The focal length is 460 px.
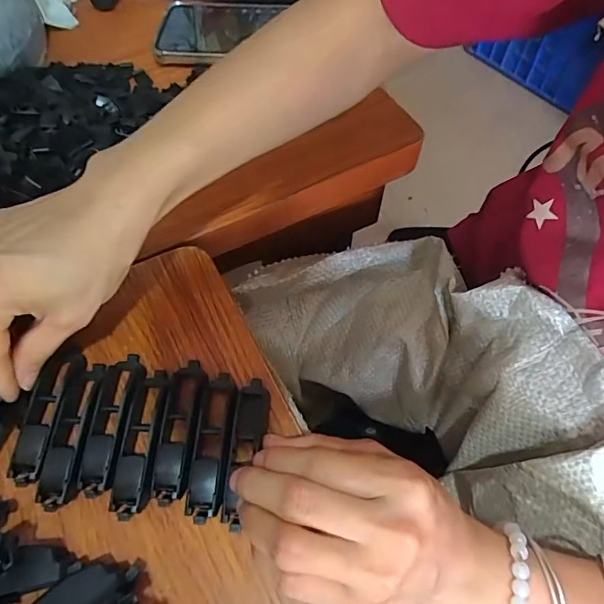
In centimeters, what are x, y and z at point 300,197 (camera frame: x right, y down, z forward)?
(-0.1, -7.9, 34.7)

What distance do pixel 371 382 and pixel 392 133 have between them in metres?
0.220

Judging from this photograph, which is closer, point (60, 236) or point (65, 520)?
point (60, 236)

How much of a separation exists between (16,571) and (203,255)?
196mm

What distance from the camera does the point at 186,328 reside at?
0.284 metres

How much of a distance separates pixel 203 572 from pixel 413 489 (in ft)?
0.375

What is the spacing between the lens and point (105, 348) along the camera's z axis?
277 mm

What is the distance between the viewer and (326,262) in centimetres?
36.6

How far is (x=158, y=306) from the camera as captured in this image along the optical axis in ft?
0.956

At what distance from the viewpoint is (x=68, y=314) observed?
0.741 ft

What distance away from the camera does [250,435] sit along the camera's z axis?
23.9 centimetres

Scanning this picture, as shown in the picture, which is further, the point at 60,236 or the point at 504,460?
the point at 504,460

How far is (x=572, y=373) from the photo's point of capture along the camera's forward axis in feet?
0.986

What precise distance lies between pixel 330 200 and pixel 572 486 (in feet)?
0.831

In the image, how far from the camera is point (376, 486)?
0.629 feet

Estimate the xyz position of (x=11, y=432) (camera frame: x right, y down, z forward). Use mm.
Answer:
(-158, 71, 249)

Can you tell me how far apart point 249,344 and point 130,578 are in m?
0.133

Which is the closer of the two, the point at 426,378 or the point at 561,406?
the point at 561,406

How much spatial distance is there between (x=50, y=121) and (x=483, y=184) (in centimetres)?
95.3

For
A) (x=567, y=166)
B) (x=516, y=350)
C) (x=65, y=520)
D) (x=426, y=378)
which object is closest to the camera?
(x=65, y=520)

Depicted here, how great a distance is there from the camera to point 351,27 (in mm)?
265

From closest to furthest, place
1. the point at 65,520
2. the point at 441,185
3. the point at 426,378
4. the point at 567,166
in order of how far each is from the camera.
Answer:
the point at 65,520
the point at 567,166
the point at 426,378
the point at 441,185

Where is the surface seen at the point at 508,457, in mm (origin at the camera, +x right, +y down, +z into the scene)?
(153, 115, 338)
